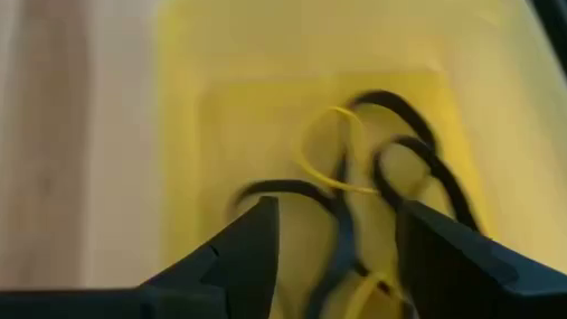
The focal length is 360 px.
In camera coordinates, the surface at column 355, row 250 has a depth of 0.18 m.
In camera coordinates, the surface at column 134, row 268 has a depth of 0.18 m.
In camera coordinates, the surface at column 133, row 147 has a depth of 0.20 m.
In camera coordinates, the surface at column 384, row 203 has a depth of 0.20 m.
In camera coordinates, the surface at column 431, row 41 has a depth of 0.21 m.
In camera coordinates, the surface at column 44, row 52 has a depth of 0.22 m.
